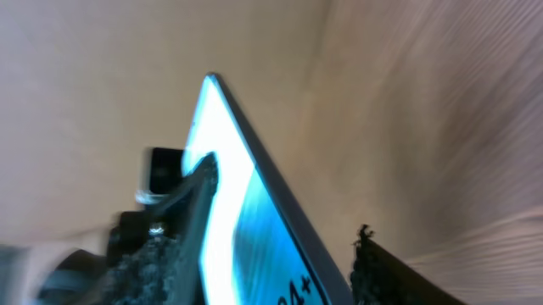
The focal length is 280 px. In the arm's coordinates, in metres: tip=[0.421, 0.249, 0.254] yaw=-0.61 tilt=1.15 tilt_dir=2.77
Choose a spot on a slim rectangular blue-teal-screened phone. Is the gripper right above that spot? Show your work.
Slim rectangular blue-teal-screened phone: pixel (245, 229)
Spot straight below the gripper: right of the picture
Gap right in the picture ≈ -0.017 m
Gap up in the picture ≈ -0.007 m
Picture right, in the arm's axes = (cos(yaw), sin(yaw)) = (cos(-0.61), sin(-0.61)) = (0.820, -0.573)
Picture up, in the arm's axes = (-sin(yaw), cos(yaw)) = (0.573, 0.820)
Move = gap right · picture right + gap up · picture up = -0.017 · (0.820, -0.573) + (-0.007) · (0.573, 0.820) = (-0.018, 0.004) m
Target = tip + move = (0.421, 0.249) + (-0.018, 0.004) = (0.403, 0.253) m
Length of the move = √((-0.018)² + 0.004²) = 0.018 m
Lined up (within 0.02 m)? 0.018 < 0.02, so yes
